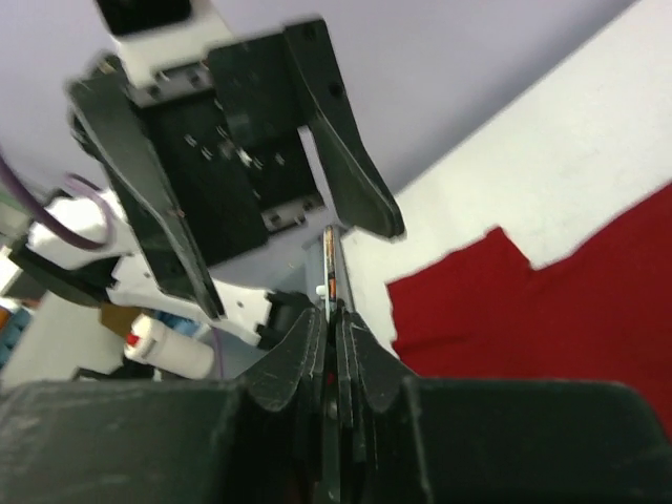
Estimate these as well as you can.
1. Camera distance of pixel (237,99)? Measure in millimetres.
201 mm
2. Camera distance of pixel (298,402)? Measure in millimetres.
61 mm
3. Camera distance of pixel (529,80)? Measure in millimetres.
659 mm
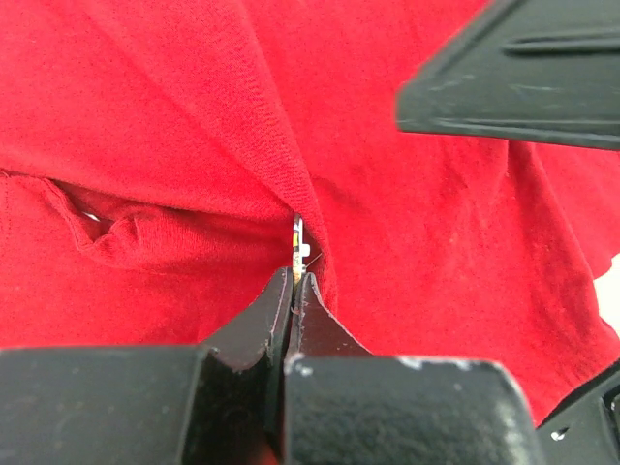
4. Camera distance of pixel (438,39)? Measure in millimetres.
280 mm
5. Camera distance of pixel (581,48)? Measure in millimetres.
96 mm
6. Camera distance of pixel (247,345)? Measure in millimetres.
78 mm
